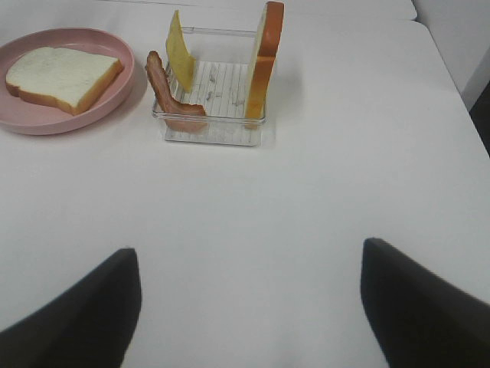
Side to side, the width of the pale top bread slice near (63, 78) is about 5.2 inches.
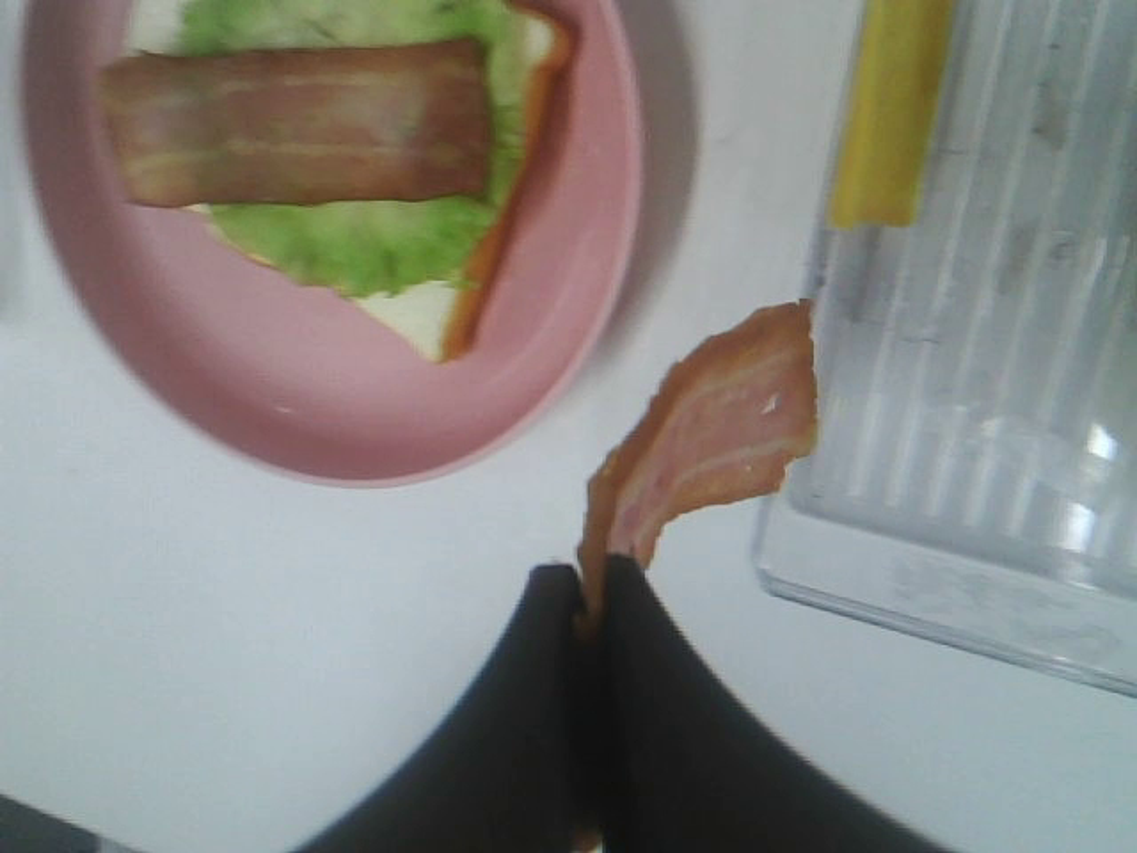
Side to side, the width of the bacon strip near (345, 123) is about 1.7 inches.
